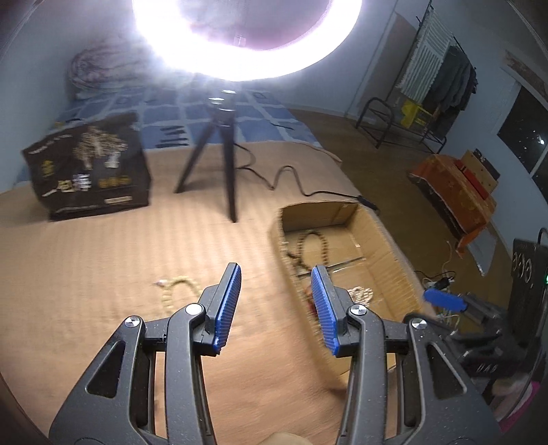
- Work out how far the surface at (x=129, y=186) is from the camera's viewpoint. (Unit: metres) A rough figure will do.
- 0.28 m
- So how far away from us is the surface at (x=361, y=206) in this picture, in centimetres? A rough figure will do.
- 35 cm
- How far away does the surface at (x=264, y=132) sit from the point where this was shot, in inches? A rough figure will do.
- 23 in
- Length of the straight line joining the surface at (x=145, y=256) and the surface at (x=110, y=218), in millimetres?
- 108 mm
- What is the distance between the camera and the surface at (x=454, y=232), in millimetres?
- 1139 mm
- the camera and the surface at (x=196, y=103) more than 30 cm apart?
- Yes
